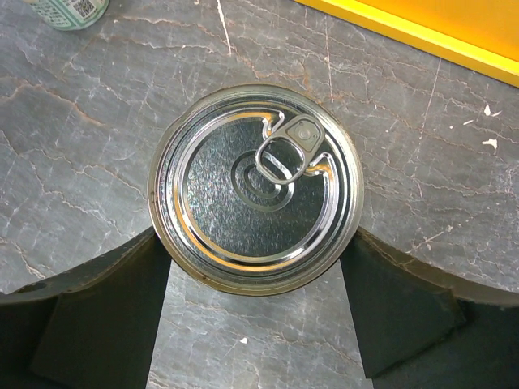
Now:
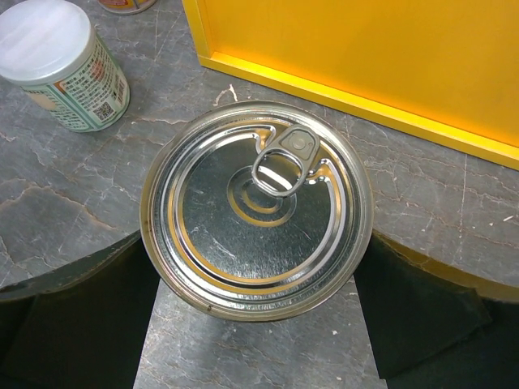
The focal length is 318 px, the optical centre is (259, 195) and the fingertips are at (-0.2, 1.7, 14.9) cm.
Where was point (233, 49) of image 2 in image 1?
out of view
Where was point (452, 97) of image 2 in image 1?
out of view
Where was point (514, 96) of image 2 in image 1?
out of view
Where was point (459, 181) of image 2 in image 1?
[429, 85]
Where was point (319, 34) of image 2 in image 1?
out of view
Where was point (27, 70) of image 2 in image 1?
out of view
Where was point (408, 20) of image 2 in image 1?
out of view
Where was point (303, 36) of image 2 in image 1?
out of view
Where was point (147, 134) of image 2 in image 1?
[130, 33]
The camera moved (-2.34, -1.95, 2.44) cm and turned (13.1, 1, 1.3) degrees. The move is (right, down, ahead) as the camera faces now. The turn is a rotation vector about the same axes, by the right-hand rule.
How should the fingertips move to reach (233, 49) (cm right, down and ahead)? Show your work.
Match in image 1: out of view, so can't triangulate
Depth by eye ≈ 25.0 cm
Right of the camera = (x − centre x) × depth / focal length = (233 − 259) × 25.0 / 318 = -2.0 cm
Down from the camera = (y − centre y) × depth / focal length = (49 − 195) × 25.0 / 318 = -11.5 cm
From the fingertips = (right, down, depth) − fingertips = (-2.0, -11.5, 25.0) − (-0.2, 1.7, 14.9) = (-1.8, -13.2, 10.1) cm
Would the fingertips close on that exact spot? no
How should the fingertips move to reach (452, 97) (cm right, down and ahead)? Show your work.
Match in image 1: out of view, so can't triangulate
Depth by eye ≈ 20.9 cm
Right of the camera ≈ 12.9 cm
Down from the camera ≈ -6.5 cm
From the fingertips = (right, down, depth) − fingertips = (12.9, -6.5, 20.9) − (-0.2, 1.7, 14.9) = (13.1, -8.2, 6.0) cm
Would the fingertips close on that exact spot? no
